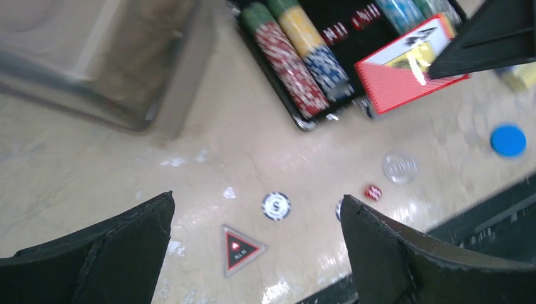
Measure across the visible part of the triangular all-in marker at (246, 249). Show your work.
Real size ≈ 5.9 cm
Edge pixels: (223, 251), (266, 249)
Size in the image = √((266 − 223)² + (251 − 249)²) = 43 px
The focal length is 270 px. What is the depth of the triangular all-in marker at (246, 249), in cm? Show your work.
Depth = focal length × real size ÷ size in the image = 270 × 5.9 ÷ 43 = 37.0 cm
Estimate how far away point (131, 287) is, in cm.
10.0
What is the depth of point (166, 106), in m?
0.304
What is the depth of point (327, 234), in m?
0.389
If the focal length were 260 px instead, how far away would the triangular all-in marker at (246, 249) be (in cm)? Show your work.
Depth = focal length × real size ÷ size in the image = 260 × 5.9 ÷ 43 = 35.7 cm
